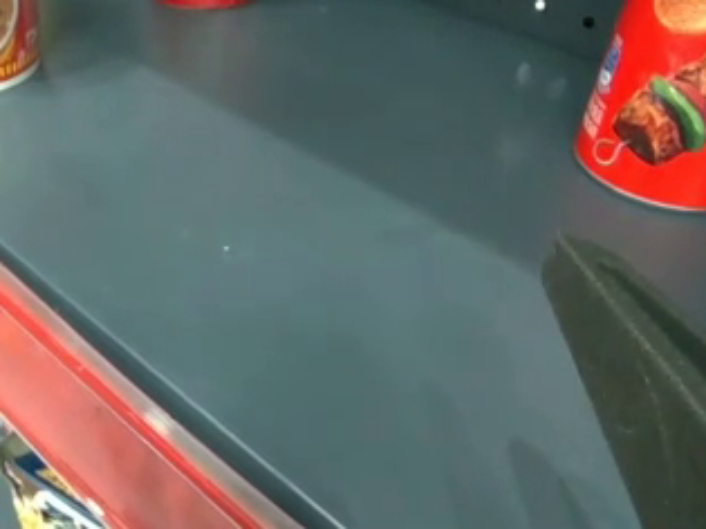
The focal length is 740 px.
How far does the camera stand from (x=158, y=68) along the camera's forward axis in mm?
296

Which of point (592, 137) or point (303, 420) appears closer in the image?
point (303, 420)

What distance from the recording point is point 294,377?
188 mm

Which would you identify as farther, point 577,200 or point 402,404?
point 577,200

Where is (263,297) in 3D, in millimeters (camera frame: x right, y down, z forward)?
(-26, 9, 207)

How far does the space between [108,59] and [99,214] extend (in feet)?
0.341

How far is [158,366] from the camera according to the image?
0.605ft

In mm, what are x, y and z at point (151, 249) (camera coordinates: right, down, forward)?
(-61, -4, 216)

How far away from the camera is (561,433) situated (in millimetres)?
188

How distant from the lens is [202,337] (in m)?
0.193

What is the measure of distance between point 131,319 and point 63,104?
118 mm

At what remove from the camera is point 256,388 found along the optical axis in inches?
7.21

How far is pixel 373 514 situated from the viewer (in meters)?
0.163

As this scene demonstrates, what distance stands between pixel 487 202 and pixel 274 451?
0.401 feet

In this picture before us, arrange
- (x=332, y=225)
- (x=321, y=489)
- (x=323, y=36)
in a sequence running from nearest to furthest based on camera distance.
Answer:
(x=321, y=489) < (x=332, y=225) < (x=323, y=36)

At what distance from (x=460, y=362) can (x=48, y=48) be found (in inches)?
8.74

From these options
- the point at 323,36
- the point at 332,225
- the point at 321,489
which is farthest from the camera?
the point at 323,36

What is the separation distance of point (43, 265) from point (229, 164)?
0.076m

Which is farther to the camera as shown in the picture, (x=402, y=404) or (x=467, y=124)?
(x=467, y=124)

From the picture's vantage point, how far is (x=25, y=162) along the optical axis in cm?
24.2

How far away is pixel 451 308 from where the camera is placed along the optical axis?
214 mm

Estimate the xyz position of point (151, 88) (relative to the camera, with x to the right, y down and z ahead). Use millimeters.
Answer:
(-80, -70, 283)

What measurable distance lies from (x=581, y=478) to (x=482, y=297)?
0.194 feet
